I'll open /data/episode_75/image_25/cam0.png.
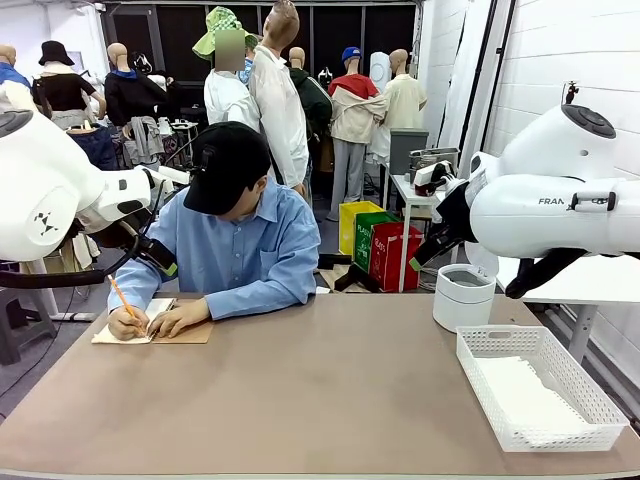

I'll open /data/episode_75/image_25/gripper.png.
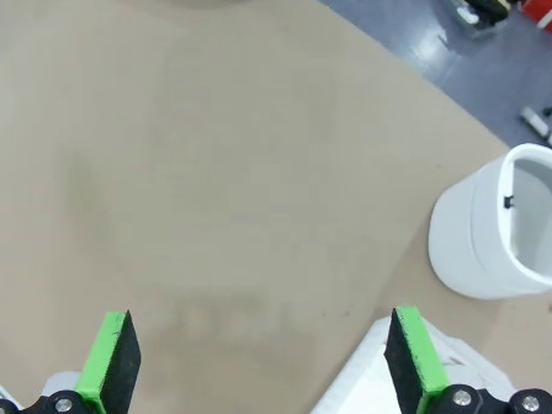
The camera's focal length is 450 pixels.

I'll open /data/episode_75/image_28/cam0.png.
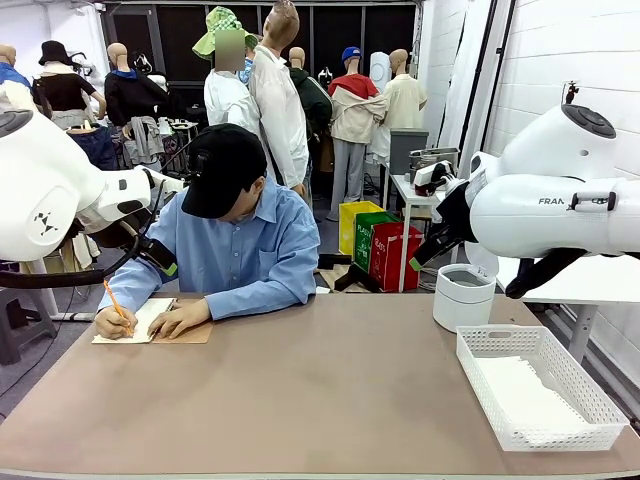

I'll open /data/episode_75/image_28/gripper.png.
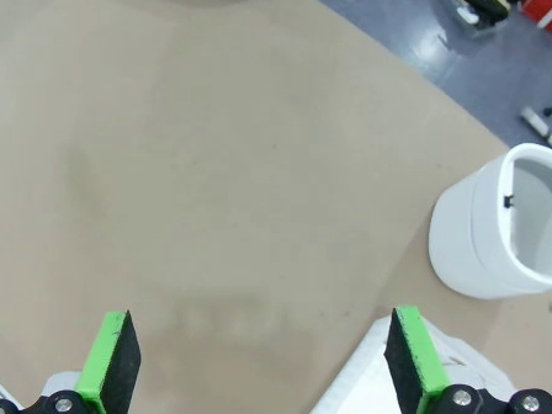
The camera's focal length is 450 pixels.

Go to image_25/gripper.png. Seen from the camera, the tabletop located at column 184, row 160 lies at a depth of 469 millimetres.
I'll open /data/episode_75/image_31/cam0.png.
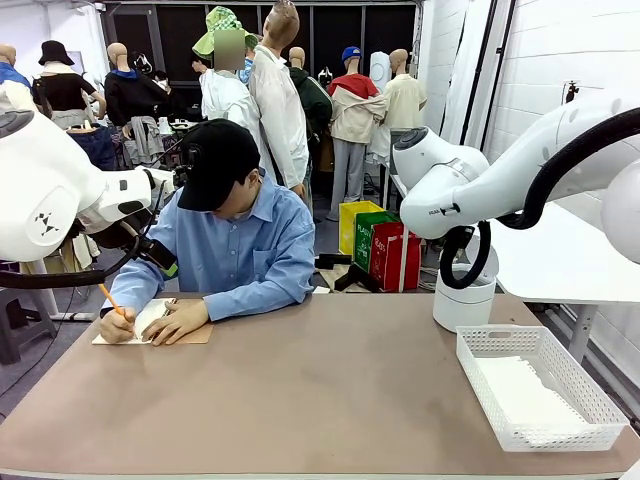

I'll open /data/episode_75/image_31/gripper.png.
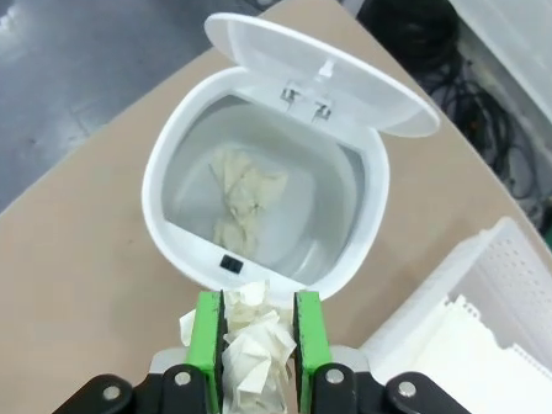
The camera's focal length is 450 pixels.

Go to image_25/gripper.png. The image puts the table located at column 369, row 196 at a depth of 490 millimetres.
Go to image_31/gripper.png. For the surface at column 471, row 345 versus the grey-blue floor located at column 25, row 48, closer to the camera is the surface at column 471, row 345.
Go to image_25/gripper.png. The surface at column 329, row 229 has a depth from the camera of 474 millimetres.
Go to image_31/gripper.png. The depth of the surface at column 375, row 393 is 102 millimetres.
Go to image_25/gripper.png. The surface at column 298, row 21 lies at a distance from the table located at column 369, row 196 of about 241 millimetres.
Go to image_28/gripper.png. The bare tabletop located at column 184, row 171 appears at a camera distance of 466 millimetres.
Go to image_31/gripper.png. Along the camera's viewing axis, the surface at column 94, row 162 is 367 millimetres out.
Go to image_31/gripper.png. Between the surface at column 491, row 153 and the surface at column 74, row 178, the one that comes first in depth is the surface at column 74, row 178.
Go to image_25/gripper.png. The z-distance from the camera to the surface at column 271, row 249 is 460 millimetres.
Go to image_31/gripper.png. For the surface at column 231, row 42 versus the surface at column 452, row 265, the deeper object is the surface at column 452, row 265.
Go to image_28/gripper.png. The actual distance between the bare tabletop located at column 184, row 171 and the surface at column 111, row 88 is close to 135 millimetres.
